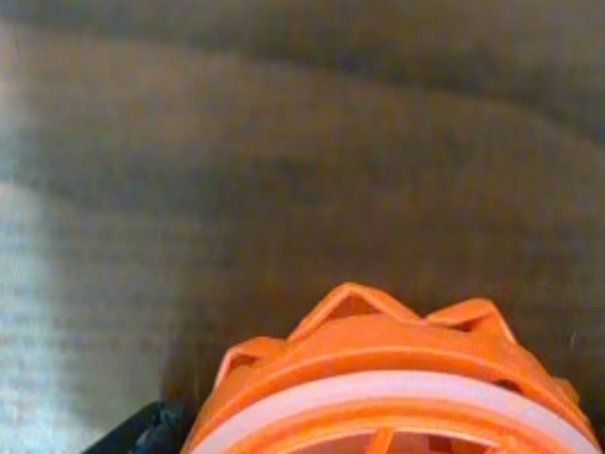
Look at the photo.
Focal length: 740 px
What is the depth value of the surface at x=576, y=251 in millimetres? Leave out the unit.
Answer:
85
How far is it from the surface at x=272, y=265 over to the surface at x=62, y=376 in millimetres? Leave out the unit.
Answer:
31
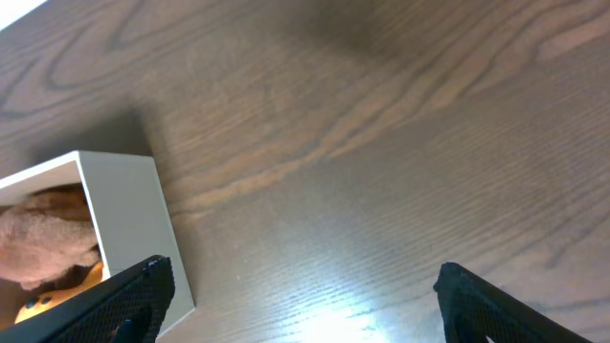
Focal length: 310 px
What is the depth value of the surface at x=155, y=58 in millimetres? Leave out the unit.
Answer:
371
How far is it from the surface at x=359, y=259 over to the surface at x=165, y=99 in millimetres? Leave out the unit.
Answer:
288
